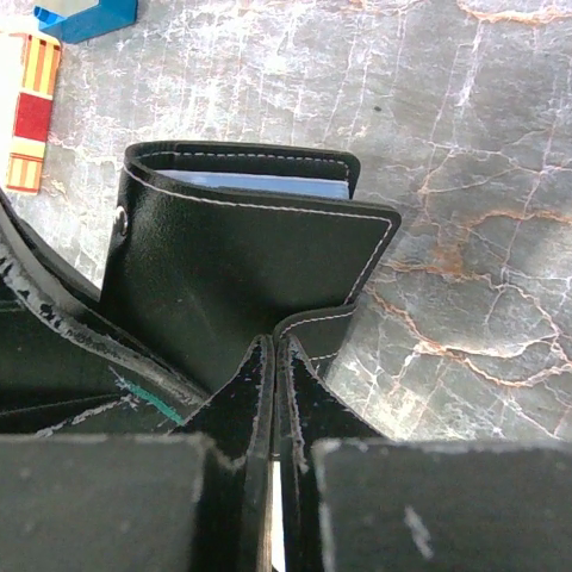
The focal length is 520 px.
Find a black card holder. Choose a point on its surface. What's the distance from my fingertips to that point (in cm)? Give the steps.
Where the fingertips would meet: pixel (276, 345), depth ≈ 15.0 cm
Black card holder: pixel (241, 262), depth ≈ 13.5 cm
Forward = object depth − fingertip depth = 13.5 − 15.0 = -1.5 cm
Right of the fingertips ≈ -0.9 cm
Down from the fingertips ≈ -2.3 cm
Distance = √(forward² + right² + down²) = √((-1.5)² + (-0.9)² + (-2.3)²) = 2.9 cm
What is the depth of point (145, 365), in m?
0.137
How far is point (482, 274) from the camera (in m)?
0.150
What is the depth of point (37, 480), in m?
0.032
